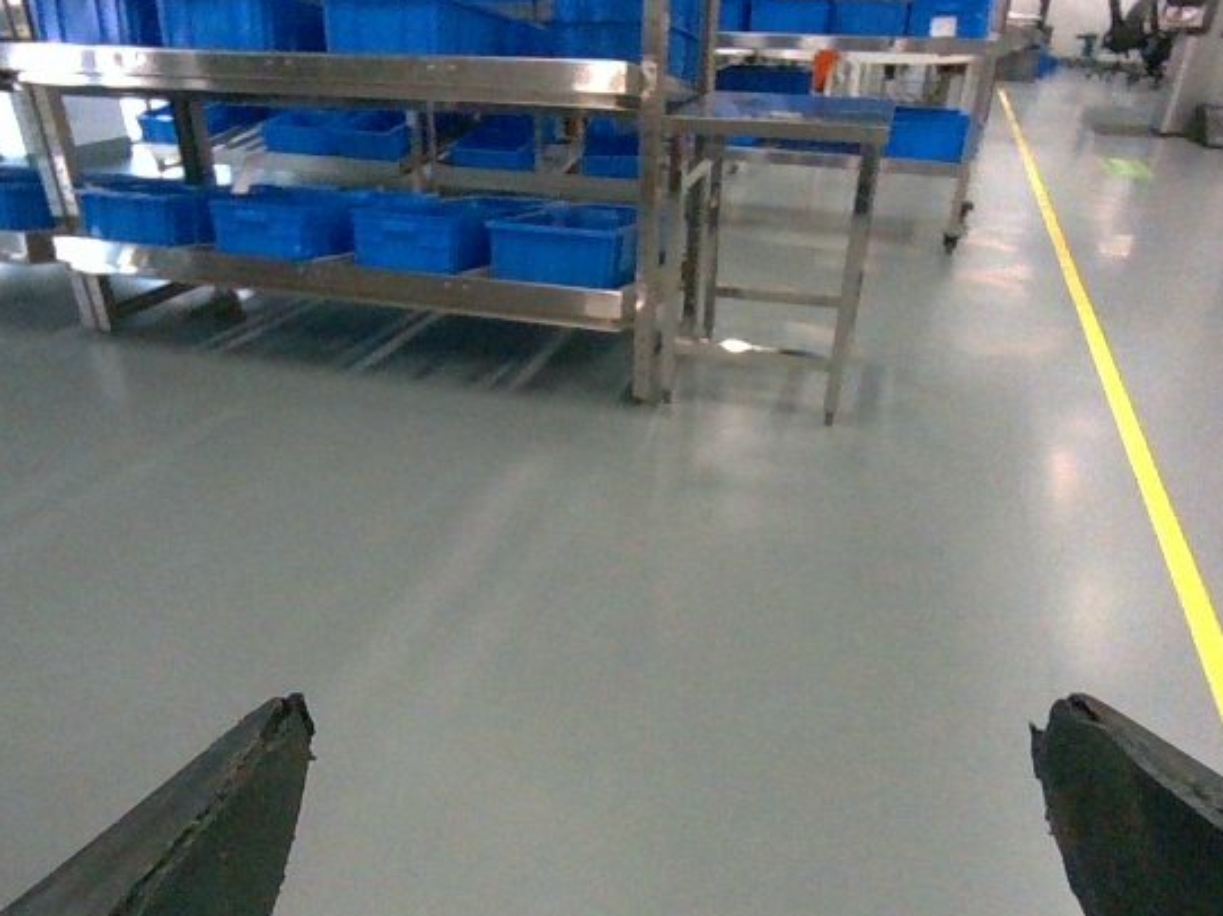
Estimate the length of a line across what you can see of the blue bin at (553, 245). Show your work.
Actual span ≈ 39.6 cm
Edge pixels: (490, 243), (636, 248)
Span in pixels = √((636 - 490)² + (248 - 243)²) = 146 px
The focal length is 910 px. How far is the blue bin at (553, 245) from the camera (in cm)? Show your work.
Distance = focal length × actual span / span in pixels = 910 × 39.6 / 146 = 246.8 cm
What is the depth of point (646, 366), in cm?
256.2
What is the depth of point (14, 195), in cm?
285.2
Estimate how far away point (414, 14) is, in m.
2.22
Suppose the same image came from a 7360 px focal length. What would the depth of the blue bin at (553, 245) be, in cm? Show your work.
Distance = focal length × actual span / span in pixels = 7360 × 39.6 / 146 = 1996.3 cm
